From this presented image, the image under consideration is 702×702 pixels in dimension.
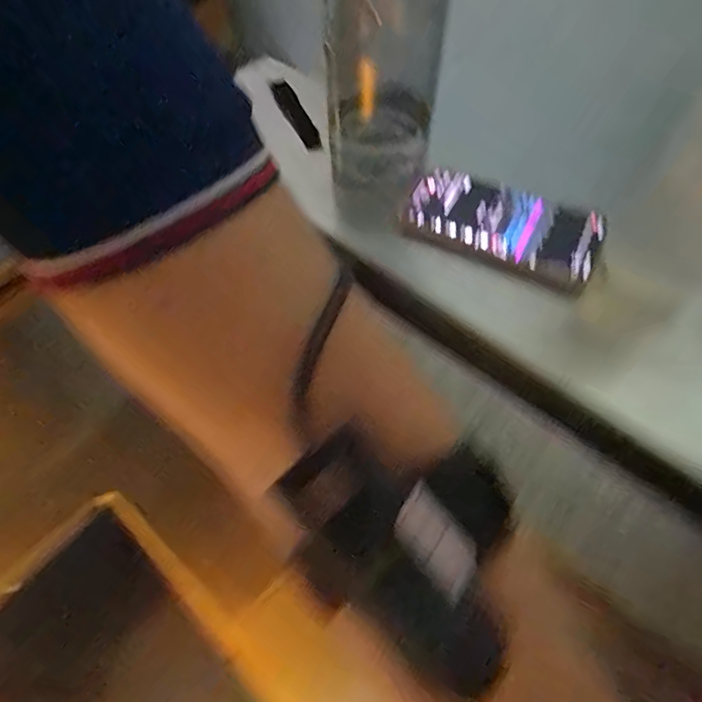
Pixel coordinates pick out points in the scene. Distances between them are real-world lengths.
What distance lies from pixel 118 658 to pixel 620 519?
0.604 m

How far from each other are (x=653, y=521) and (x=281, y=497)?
279mm

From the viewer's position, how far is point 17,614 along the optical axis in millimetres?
568

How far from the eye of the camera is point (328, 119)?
40.8 cm

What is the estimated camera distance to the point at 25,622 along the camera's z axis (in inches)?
22.30

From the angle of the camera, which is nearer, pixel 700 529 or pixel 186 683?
pixel 700 529

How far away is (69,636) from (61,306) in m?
0.599

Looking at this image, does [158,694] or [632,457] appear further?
[158,694]

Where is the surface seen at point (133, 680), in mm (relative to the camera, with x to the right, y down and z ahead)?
(-265, 401, 576)

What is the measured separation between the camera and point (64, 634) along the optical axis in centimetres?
57.9

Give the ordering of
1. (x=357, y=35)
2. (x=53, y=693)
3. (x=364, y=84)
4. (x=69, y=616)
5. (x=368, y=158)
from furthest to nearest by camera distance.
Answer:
1. (x=69, y=616)
2. (x=53, y=693)
3. (x=368, y=158)
4. (x=364, y=84)
5. (x=357, y=35)

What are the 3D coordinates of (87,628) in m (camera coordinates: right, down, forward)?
(-0.330, 0.348, 0.595)

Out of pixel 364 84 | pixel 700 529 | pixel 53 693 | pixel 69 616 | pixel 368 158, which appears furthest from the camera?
pixel 69 616

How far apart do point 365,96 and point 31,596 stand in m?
0.681

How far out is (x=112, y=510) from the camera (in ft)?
1.092

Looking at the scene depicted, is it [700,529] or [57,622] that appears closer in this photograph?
[700,529]

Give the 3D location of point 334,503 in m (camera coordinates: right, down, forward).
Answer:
(-0.005, 0.040, 0.126)

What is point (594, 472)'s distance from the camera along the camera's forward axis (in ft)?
1.063

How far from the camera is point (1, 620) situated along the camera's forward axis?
0.557m

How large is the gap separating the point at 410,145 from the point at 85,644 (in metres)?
0.679

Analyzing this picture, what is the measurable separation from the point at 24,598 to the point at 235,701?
0.290 metres

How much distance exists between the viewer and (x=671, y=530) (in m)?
0.297

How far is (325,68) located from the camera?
0.368 metres
